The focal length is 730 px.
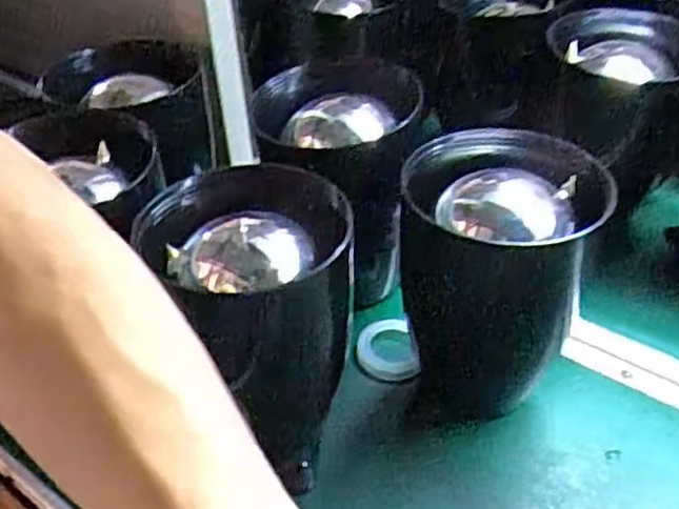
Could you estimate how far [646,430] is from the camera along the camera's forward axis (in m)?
0.53

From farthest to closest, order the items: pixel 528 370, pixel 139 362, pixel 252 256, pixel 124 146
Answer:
pixel 124 146 > pixel 528 370 > pixel 252 256 > pixel 139 362

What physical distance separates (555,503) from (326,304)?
0.21 m

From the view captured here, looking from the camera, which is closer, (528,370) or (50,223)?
(50,223)

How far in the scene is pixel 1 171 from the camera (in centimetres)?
24.4

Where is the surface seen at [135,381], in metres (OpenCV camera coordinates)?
(-0.060, 0.037, 0.215)

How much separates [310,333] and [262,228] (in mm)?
72

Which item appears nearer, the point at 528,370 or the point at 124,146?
the point at 528,370

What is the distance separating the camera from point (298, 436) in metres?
0.50

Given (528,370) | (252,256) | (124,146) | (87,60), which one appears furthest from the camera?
(87,60)

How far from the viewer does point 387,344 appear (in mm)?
601

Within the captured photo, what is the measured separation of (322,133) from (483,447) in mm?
262

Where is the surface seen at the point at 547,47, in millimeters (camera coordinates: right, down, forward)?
(187, -185, 651)

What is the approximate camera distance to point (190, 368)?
9.25 inches

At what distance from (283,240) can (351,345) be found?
181 millimetres

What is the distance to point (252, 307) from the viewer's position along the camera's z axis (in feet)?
1.31

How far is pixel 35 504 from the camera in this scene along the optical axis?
1.707ft

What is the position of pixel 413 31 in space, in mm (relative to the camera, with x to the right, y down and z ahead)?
(81, -247, 804)

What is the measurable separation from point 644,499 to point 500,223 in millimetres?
211

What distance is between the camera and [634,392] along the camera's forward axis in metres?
0.56

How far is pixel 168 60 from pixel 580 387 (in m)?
0.46

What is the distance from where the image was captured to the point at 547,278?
458mm
